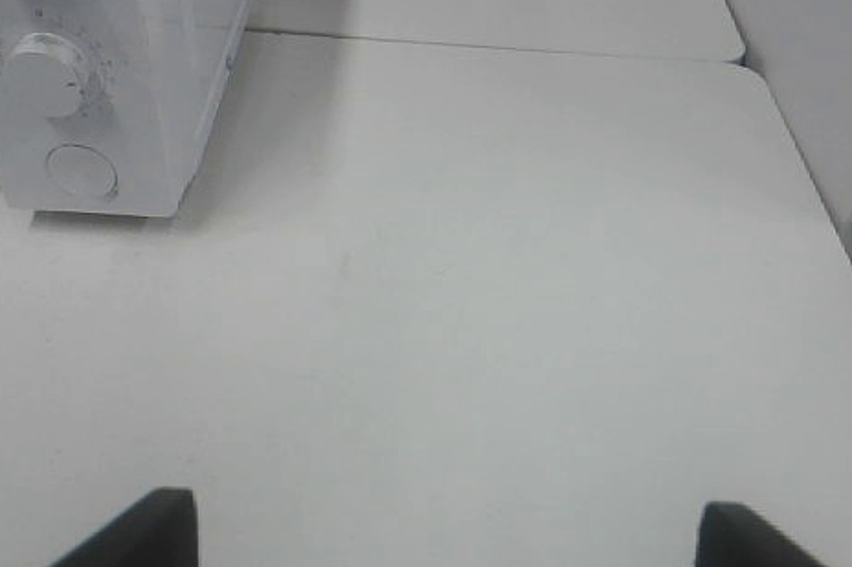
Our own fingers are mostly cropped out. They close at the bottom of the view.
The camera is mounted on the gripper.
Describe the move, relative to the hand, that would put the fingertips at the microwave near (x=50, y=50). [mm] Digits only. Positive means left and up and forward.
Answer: 184, 36, 352
